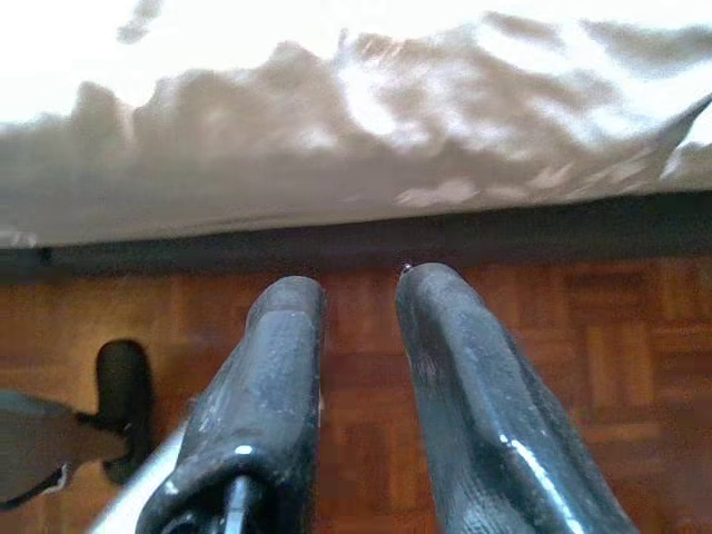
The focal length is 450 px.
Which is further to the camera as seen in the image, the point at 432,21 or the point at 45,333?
the point at 45,333

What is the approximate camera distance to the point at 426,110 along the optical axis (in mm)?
330

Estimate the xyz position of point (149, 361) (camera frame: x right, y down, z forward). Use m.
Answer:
(-0.313, 0.152, 0.689)

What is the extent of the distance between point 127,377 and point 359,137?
0.534 meters

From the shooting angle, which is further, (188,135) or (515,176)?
(515,176)

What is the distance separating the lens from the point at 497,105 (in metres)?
0.332

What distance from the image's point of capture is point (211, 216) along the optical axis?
0.413 metres

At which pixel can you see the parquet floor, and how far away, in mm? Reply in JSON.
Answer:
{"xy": [622, 335], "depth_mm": 796}

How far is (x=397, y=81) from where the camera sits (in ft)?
1.046

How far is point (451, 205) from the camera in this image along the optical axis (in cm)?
42.4

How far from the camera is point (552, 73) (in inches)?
12.86

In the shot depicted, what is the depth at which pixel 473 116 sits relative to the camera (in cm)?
33.5

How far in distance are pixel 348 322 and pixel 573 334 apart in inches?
15.92

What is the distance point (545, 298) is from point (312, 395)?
80.2cm

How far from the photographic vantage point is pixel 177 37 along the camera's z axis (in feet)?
0.953

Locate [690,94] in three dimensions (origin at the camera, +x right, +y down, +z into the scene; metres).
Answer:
(0.245, -0.122, 0.318)

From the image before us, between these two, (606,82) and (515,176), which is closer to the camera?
(606,82)

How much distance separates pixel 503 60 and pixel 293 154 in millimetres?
170
